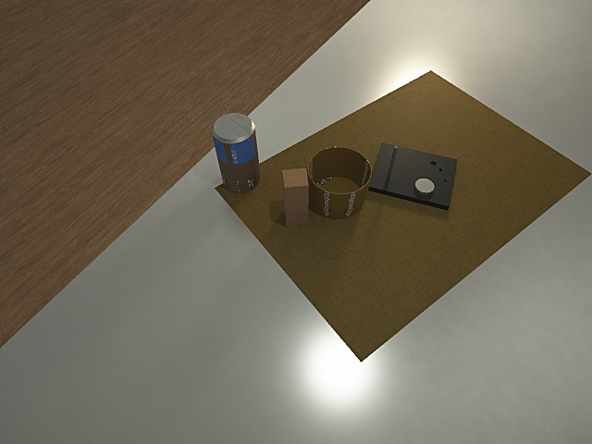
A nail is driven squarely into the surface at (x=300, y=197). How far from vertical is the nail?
Around 90 deg.
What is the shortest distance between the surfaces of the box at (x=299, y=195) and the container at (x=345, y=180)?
Around 8mm.
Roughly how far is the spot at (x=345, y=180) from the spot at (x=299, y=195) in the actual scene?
Around 141mm.
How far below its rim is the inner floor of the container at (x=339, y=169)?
Around 67mm.
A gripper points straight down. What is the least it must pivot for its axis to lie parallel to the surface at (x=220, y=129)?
Around 89 deg.
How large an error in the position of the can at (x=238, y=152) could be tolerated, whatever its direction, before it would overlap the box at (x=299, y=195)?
Around 67mm.
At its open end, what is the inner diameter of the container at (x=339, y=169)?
Around 96mm.
